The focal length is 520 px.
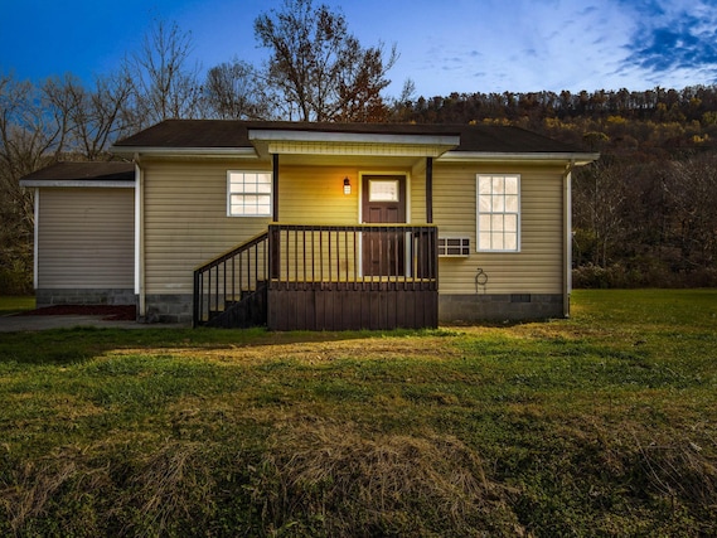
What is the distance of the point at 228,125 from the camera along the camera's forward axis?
37.3 ft

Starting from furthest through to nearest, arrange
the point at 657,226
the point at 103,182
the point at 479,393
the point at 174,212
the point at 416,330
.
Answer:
the point at 657,226, the point at 103,182, the point at 174,212, the point at 416,330, the point at 479,393

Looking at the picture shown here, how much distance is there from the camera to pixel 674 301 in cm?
1388

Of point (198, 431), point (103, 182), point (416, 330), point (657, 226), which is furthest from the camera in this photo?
point (657, 226)

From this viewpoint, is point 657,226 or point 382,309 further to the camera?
point 657,226

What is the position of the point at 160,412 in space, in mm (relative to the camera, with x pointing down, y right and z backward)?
(1001, -1379, -3563)

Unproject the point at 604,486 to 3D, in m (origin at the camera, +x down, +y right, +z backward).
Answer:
(1.18, 1.33, -2.85)

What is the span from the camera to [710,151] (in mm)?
32550

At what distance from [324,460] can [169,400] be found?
1572 millimetres

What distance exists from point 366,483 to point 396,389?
56.4 inches

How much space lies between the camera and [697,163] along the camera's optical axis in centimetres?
2847

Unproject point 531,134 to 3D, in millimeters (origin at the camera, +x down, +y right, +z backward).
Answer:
(-2940, 3756, -11421)

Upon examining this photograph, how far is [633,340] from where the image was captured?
690cm

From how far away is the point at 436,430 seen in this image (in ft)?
10.7

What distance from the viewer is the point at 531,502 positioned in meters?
2.72

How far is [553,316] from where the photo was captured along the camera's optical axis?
1019 cm

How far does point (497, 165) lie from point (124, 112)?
2047 cm

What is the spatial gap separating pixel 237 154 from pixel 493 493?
7952 mm

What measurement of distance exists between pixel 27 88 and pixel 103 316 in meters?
18.4

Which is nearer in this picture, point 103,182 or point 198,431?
point 198,431

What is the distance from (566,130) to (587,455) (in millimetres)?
38277

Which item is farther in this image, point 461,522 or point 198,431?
point 198,431

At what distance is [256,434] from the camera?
3157 mm
